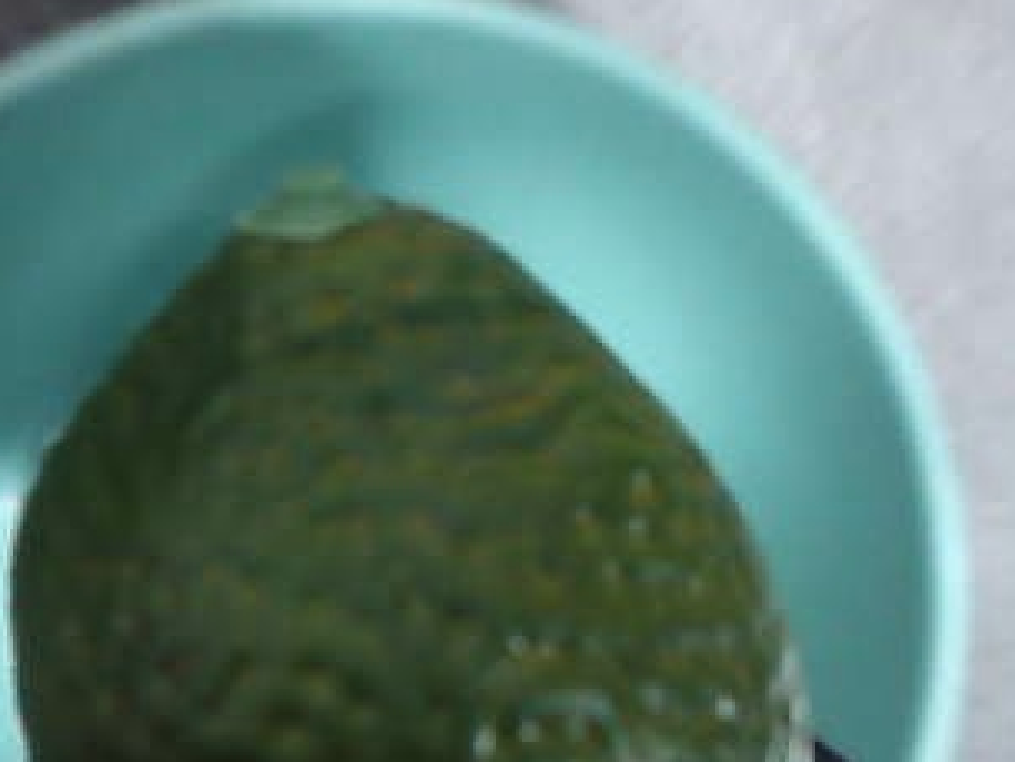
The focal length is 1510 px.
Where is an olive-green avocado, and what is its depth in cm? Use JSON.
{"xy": [410, 680], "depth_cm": 7.8}
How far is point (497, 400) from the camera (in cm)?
8.6
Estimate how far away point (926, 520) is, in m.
0.151
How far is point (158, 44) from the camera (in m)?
0.137
